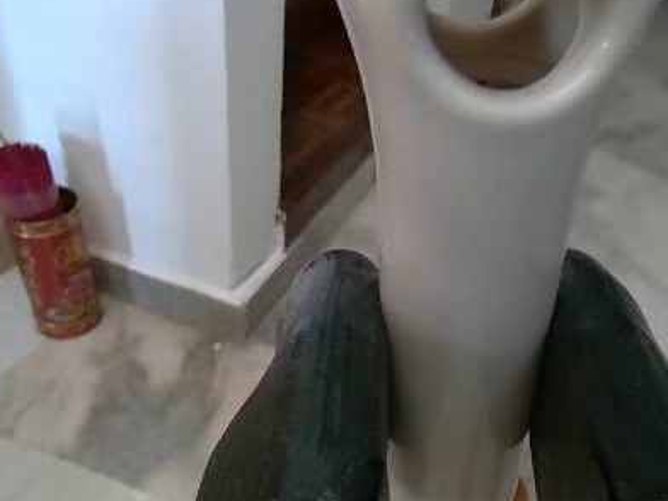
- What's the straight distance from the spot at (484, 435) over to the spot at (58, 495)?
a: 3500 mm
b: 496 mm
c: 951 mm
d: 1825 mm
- c
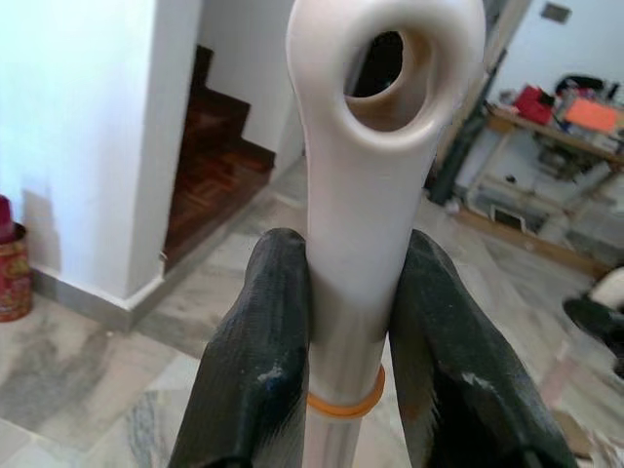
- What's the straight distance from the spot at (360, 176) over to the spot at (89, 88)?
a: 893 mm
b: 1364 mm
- a
